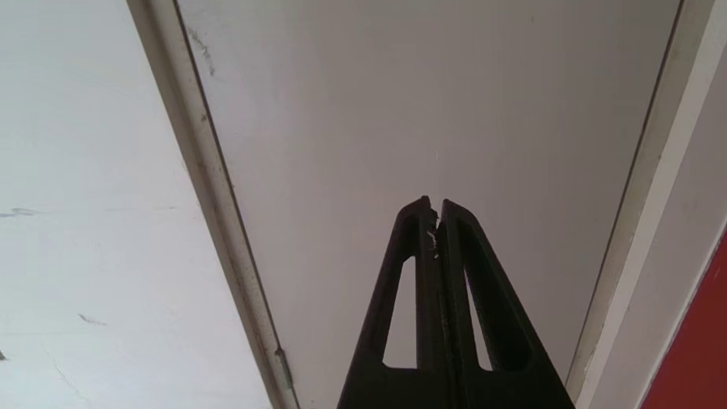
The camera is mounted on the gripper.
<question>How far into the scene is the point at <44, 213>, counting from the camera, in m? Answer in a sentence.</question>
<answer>From where the picture was taken, the point at <44, 213> is about 0.665 meters away.</answer>
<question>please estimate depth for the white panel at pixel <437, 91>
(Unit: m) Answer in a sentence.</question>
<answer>The white panel at pixel <437, 91> is at a depth of 0.549 meters.</answer>
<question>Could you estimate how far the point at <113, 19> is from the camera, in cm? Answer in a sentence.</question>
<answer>The z-distance from the camera to the point at <113, 19> is 52.3 centimeters.</answer>
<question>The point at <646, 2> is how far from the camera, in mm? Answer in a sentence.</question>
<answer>The distance between the lens and the point at <646, 2> is 476 millimeters.</answer>
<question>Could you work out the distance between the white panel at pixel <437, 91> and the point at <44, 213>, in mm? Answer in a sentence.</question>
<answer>The actual distance between the white panel at pixel <437, 91> and the point at <44, 213> is close to 516 millimeters.</answer>
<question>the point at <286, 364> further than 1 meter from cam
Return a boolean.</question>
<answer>false</answer>
